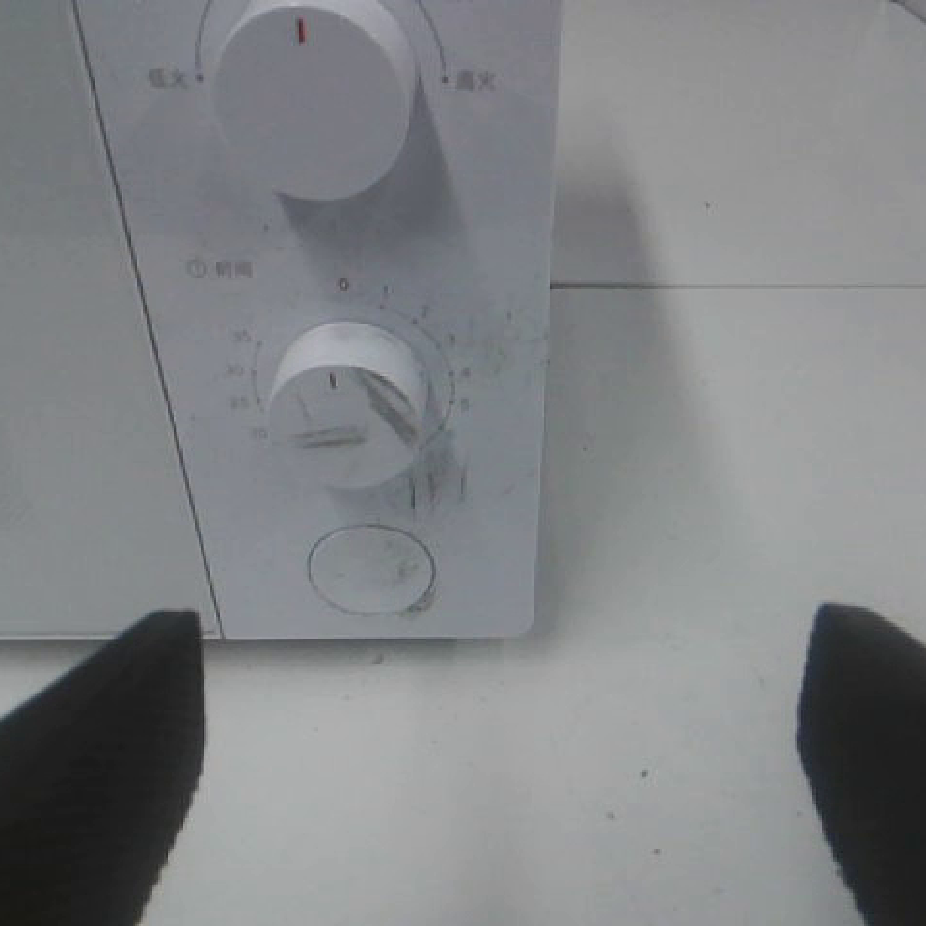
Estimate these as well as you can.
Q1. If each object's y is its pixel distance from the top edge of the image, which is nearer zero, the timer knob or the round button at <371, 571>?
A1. the timer knob

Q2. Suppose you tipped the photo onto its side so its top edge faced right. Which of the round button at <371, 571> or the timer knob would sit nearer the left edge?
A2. the round button

